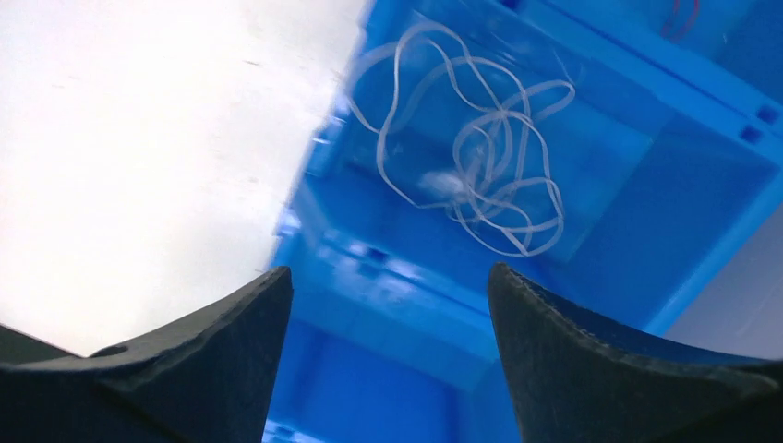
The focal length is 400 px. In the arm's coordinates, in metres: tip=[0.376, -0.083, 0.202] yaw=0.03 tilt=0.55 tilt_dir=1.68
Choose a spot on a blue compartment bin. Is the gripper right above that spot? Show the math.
Blue compartment bin: pixel (713, 41)
Going straight down, the gripper lands at: (398, 170)
Error right in the image ≈ 0.222 m
Error up in the image ≈ 0.092 m
Image right, in the arm's axes = (cos(yaw), sin(yaw)) = (cos(0.03), sin(0.03)) = (1.000, 0.030)
Image up, in the arm's axes = (-sin(yaw), cos(yaw)) = (-0.030, 1.000)
Move = error right × image right + error up × image up = 0.222 × (1.000, 0.030) + 0.092 × (-0.030, 1.000) = (0.219, 0.099) m
Goal = tip + move = (0.376, -0.083) + (0.219, 0.099) = (0.595, 0.016) m
Length of the move = √(0.219² + 0.099²) = 0.240 m
Lined up (within 0.02 m)? 0.240 ≥ 0.02, so no
